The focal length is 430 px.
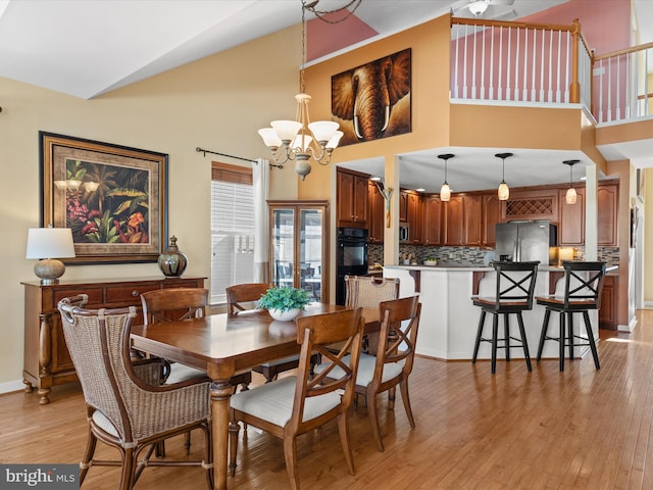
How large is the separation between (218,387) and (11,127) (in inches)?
125

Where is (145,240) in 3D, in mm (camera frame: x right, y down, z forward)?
(-1896, -48, 4500)

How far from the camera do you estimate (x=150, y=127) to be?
4551 millimetres

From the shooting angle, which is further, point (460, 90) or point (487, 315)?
point (460, 90)

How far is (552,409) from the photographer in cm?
332

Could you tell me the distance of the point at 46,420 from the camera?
308 centimetres

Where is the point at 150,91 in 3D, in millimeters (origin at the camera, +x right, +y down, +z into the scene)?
(-1862, -1624, 4547)

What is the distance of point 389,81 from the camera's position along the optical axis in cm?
521

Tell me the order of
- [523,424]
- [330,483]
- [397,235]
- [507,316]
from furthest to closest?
[397,235] > [507,316] > [523,424] > [330,483]

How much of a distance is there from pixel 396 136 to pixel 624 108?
3.28 meters

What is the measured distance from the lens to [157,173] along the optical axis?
4609mm

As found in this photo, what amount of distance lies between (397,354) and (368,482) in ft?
2.77

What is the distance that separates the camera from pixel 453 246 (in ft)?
28.1

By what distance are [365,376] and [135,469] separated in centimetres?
137

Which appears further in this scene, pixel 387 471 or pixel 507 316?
pixel 507 316

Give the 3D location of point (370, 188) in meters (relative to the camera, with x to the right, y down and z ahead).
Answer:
(0.69, -0.88, 6.66)

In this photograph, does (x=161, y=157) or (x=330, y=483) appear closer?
(x=330, y=483)

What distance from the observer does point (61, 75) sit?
11.6ft

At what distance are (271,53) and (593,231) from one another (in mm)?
4776

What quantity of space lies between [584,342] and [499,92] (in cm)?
314

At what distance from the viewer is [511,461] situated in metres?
2.51

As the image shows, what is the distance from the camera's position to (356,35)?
679 centimetres

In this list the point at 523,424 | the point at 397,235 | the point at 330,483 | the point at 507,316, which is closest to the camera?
the point at 330,483
